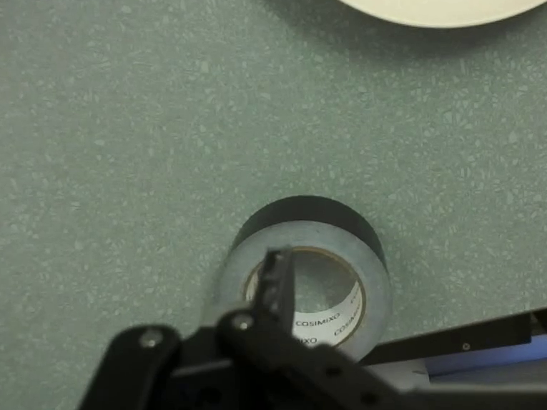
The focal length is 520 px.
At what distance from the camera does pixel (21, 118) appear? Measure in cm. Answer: 38.1 centimeters.
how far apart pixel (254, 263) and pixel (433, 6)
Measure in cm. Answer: 19.2 centimeters.
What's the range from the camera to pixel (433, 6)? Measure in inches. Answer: 11.9 inches.
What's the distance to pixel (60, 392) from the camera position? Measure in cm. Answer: 45.8 centimeters.
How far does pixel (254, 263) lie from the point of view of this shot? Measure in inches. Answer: 13.4 inches.
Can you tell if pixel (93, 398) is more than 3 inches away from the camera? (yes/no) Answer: Yes.
